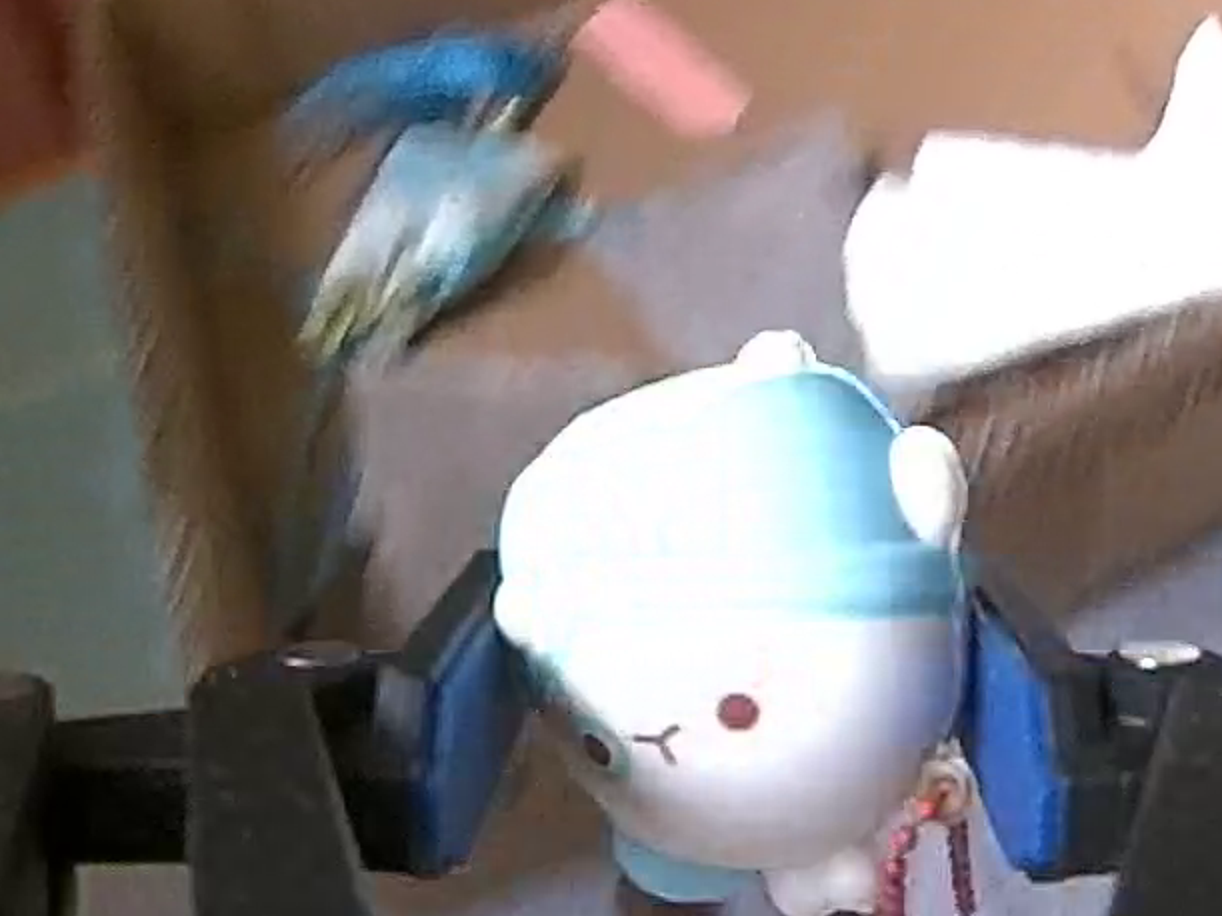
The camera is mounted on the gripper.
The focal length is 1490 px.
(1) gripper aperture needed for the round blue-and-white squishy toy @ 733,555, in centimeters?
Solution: 4.0
